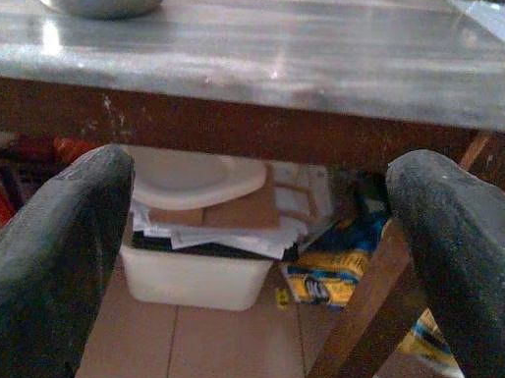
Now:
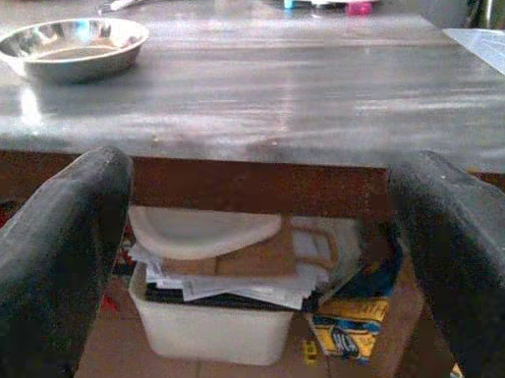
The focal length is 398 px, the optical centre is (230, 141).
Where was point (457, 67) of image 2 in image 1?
[463, 34]
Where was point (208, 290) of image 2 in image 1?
[194, 239]
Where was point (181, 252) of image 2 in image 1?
[168, 202]
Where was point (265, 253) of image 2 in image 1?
[249, 206]
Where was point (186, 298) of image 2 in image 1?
[172, 247]
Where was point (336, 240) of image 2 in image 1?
[315, 196]
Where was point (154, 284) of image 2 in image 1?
[141, 232]
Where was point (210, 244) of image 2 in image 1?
[197, 196]
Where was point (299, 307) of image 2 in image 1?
[280, 257]
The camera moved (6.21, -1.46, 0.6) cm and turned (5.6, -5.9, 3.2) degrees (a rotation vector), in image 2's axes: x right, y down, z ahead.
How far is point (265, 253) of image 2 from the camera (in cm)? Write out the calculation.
Match in image 1: (249, 206)
Lens distortion: small
Corrected for the turn = (249, 206) rotated by (-5.6, 5.9, -3.2) degrees = (296, 245)
Shift in x = 296 - 265 = 31 px
Pixels from centre = 296 - 230 = 66 px
Depth = (focal length · move right - pixels from centre · move ahead) / shift = (398 · 6.21 - 66 · 0.6) / 31 = (2471.58 - 39.6) / 31 = 2431.98 / 31 = 78.5 cm
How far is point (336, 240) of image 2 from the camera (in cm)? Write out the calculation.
Match in image 1: (315, 196)
Lens distortion: small
Corrected for the turn = (315, 196) rotated by (-5.6, 5.9, -3.2) degrees = (365, 232)
Shift in x = 365 - 336 = 29 px
Pixels from centre = 365 - 230 = 135 px
Depth = (focal length · move right - pixels from centre · move ahead) / shift = (398 · 6.21 - 135 · 0.6) / 29 = (2471.58 - 81) / 29 = 2390.58 / 29 = 82.4 cm
